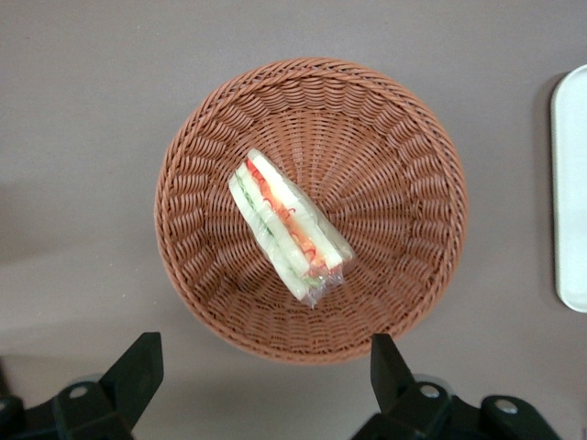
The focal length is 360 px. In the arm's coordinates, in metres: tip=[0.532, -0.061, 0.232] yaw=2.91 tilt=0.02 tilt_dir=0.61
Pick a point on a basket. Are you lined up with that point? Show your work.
Basket: pixel (413, 275)
Where the gripper would land: (281, 265)
Offset right in the image ≈ 0.131 m
Offset up in the image ≈ -0.037 m
Image right, in the arm's axes = (cos(yaw), sin(yaw)) = (cos(2.91), sin(2.91)) = (-0.973, 0.230)
Image up, in the arm's axes = (-sin(yaw), cos(yaw)) = (-0.230, -0.973)
Move = offset right × image right + offset up × image up = 0.131 × (-0.973, 0.230) + (-0.037) × (-0.230, -0.973) = (-0.119, 0.066) m
New position = tip + move = (0.532, -0.061) + (-0.119, 0.066) = (0.413, 0.005) m
Distance to move = √((-0.119)² + 0.066²) = 0.136 m
Lined up (within 0.02 m)? 0.136 ≥ 0.02, so no
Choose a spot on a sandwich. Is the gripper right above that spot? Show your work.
Sandwich: pixel (289, 228)
Where the gripper would land: (281, 265)
Offset right in the image ≈ 0.006 m
Offset up in the image ≈ 0.026 m
Image right, in the arm's axes = (cos(yaw), sin(yaw)) = (cos(2.91), sin(2.91)) = (-0.973, 0.230)
Image up, in the arm's axes = (-sin(yaw), cos(yaw)) = (-0.230, -0.973)
Move = offset right × image right + offset up × image up = 0.006 × (-0.973, 0.230) + 0.026 × (-0.230, -0.973) = (-0.012, -0.024) m
New position = tip + move = (0.532, -0.061) + (-0.012, -0.024) = (0.520, -0.085) m
Distance to move = √((-0.012)² + (-0.024)²) = 0.027 m
Lined up (within 0.02 m)? 0.027 ≥ 0.02, so no
